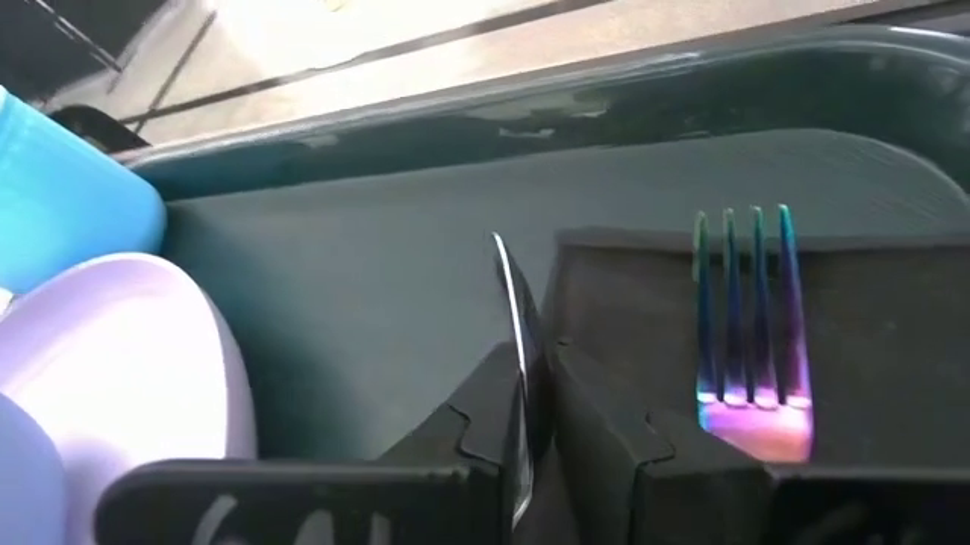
Estimate the straight-line distance from the gripper tips to the fork at (743, 326). Reply in plain English. Answer: The gap from the gripper tips to the fork at (743, 326) is around 5.9 cm.
Sideways move to line up with the black napkin at (879, 347), please. Reply in plain English. Answer: Laterally, the black napkin at (879, 347) lies away from the gripper tips by 7.9 cm right.
Please tell me the depth of the black napkin at (879, 347) as seen from the camera. Reply in plain English. Answer: Seen from the camera, the black napkin at (879, 347) lies at a depth of 11.1 cm.
